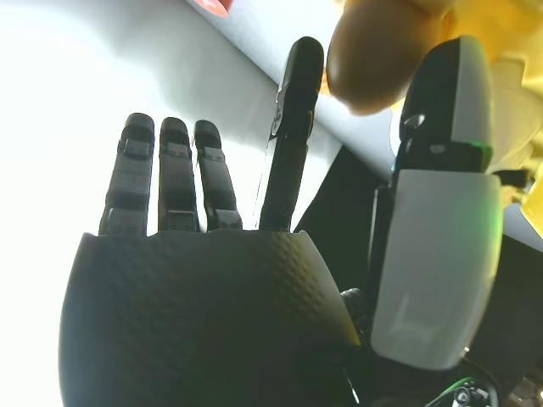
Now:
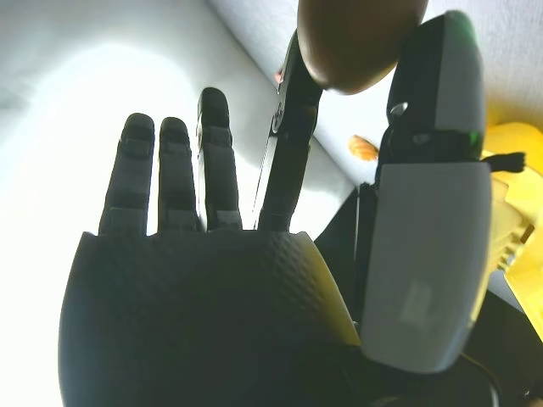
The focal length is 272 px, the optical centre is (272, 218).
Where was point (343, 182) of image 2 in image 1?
[328, 139]
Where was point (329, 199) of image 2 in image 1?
[316, 162]
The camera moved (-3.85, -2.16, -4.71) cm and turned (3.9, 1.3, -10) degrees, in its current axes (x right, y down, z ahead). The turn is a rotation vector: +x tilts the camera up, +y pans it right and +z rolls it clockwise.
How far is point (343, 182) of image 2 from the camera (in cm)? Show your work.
In image 1: (328, 139)
Lens distortion: small
With the camera's turn undone = (328, 139) rotated by (-3.9, -1.3, 10) degrees = (332, 169)
Shift in y = 169 - 182 = -13 px
Pixels from centre = 169 - 218 = -49 px
Depth = (focal length * move down - pixels from centre * move ahead) / shift = (272 * (-2.16) - (-49) * (-4.71)) / (-13) = (-587.52 - 230.79) / (-13) = -818.31 / (-13) = 62.9 cm
